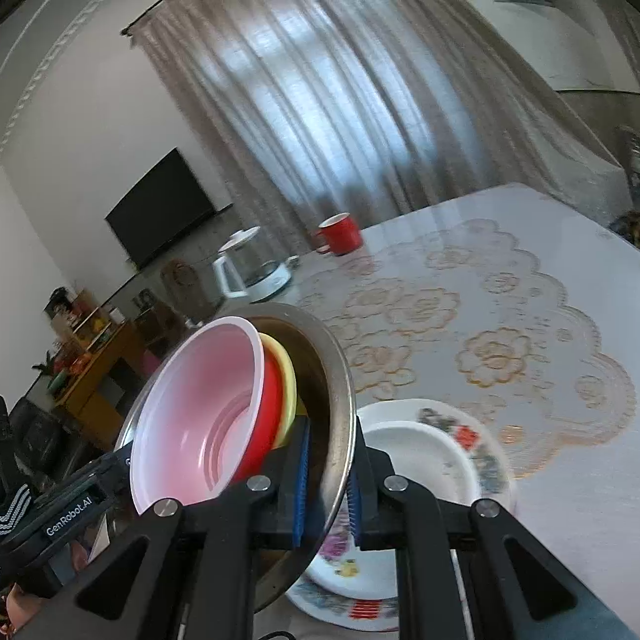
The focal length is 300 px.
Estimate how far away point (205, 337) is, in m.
0.169
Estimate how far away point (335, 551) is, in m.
0.197
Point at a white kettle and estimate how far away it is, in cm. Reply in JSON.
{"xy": [251, 273], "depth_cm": 71.1}
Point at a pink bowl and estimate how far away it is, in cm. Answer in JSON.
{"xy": [199, 409], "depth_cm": 17.6}
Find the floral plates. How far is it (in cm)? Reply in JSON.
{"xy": [475, 458], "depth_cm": 19.0}
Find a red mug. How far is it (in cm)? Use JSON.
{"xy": [339, 234], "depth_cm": 69.9}
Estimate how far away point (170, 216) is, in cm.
189.1
